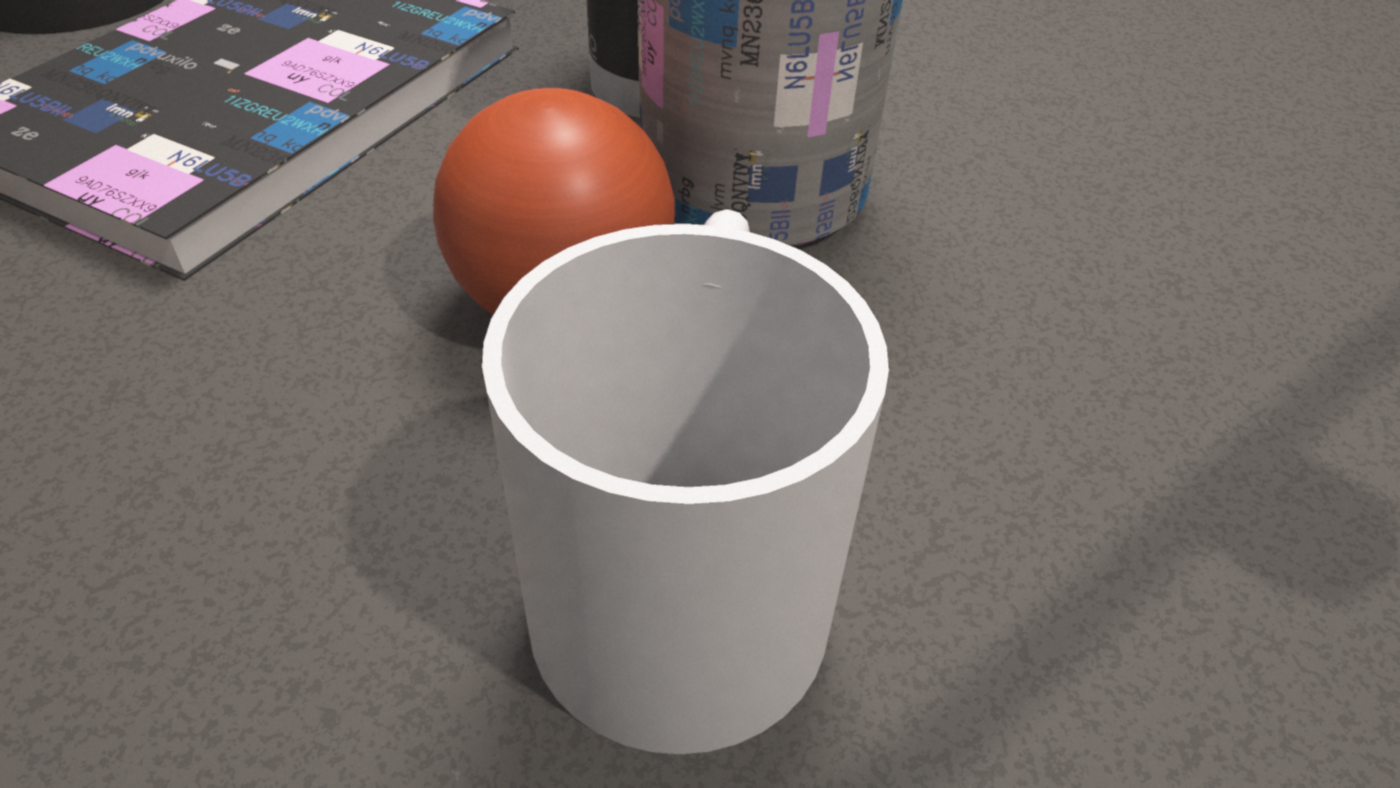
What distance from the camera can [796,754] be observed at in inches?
8.14

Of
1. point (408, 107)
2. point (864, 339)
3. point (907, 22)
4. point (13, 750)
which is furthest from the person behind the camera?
point (907, 22)

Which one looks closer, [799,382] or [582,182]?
[799,382]

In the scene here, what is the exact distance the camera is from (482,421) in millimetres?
269

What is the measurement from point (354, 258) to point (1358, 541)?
293mm

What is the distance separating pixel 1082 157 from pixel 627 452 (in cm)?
23.3

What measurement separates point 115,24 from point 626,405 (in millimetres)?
342

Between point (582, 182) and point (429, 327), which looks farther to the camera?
point (429, 327)

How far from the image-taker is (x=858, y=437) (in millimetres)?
157

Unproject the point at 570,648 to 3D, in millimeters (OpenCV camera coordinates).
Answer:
(-25, 48, 190)

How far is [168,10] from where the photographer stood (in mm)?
395

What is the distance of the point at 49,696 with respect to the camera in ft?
0.69

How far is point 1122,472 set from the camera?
26.3 cm

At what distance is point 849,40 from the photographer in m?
0.27

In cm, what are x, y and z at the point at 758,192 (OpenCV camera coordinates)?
(1.8, -6.1, 30.3)

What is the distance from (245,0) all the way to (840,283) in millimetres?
334

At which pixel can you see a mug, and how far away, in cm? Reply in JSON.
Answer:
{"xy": [688, 406], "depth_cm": 22.7}

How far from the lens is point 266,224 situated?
1.074 ft
